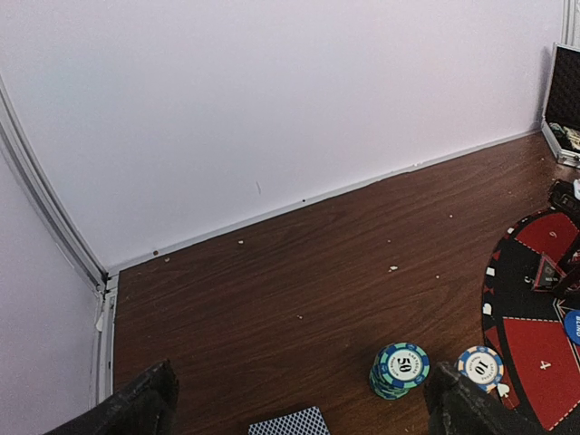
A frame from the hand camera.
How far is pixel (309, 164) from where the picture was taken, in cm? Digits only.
48.0
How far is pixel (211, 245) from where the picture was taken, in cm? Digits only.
43.8
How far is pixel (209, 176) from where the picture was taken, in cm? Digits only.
43.3
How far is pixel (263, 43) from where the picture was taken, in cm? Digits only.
34.9
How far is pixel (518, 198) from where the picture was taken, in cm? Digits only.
41.9
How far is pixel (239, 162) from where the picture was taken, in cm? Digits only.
43.8
